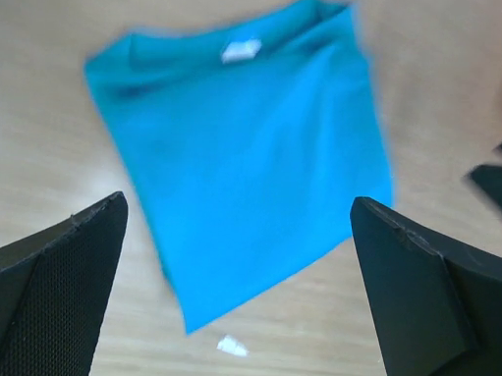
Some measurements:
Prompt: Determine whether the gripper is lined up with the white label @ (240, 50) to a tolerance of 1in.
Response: No

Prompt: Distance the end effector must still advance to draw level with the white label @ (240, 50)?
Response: 17.7cm.

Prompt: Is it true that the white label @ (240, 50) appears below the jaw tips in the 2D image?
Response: No.

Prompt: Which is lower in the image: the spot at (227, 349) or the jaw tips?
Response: The spot at (227, 349).

